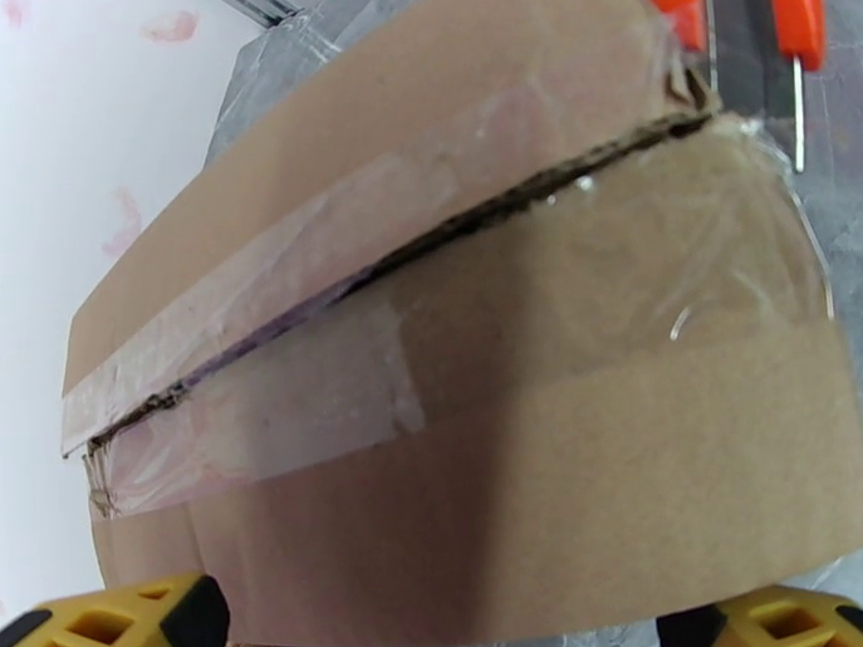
- how far left or right do the fingers have to go to be in line with the orange cutter knife
- 4 centimetres right
- What distance is the taped brown cardboard box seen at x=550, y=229 from the robot's fingertips?
- Approximately 7 centimetres
